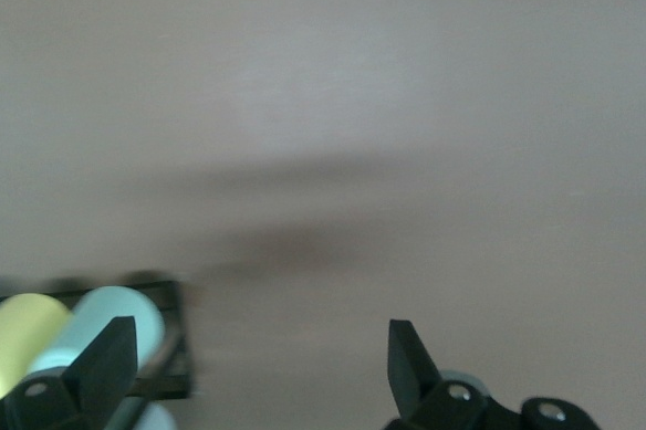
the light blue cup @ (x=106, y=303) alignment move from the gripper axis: 148 mm left, then 75 mm down
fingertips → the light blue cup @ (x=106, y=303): 256 mm
